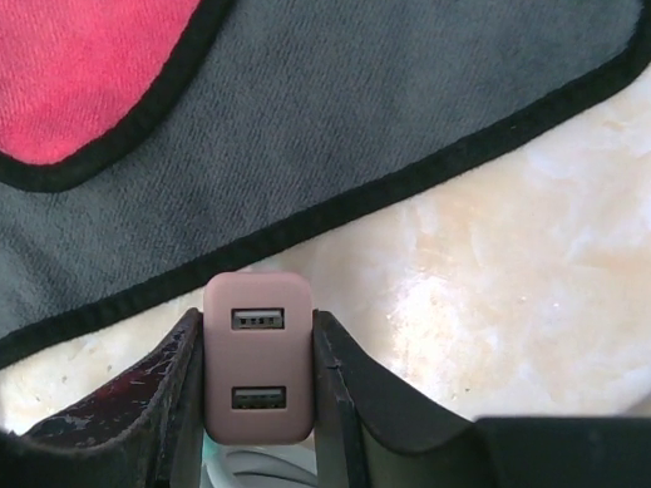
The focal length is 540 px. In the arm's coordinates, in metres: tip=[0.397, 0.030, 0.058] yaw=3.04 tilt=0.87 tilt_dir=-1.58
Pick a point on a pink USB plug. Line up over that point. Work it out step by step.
Pink USB plug: at (255, 302)
Where the gripper would land: (265, 318)
Offset right in the image ~ 0.000 m
Offset up in the image ~ 0.006 m
Image right, in the arm's axes = (cos(yaw), sin(yaw)) = (cos(3.04), sin(3.04)) = (-0.995, 0.101)
Image up, in the arm's axes = (-sin(yaw), cos(yaw)) = (-0.101, -0.995)
Move = offset right * image right + offset up * image up = 0.000 * (-0.995, 0.101) + 0.006 * (-0.101, -0.995) = (-0.001, -0.006) m
New position = tip + move = (0.397, 0.030) + (-0.001, -0.006) = (0.396, 0.024) m
Length of the move = sqrt((-0.001)**2 + (-0.006)**2) = 0.006 m
Lined up before the move (within 0.02 m)? 0.006 < 0.02, so yes
